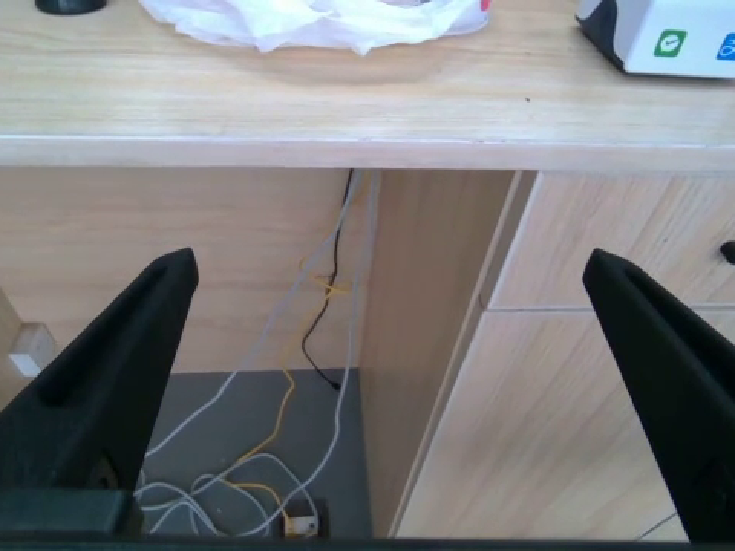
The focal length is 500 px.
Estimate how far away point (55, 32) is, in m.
0.355
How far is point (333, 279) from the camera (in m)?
1.019
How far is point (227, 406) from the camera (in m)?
1.176
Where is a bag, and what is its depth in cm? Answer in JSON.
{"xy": [360, 25], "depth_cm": 30.8}
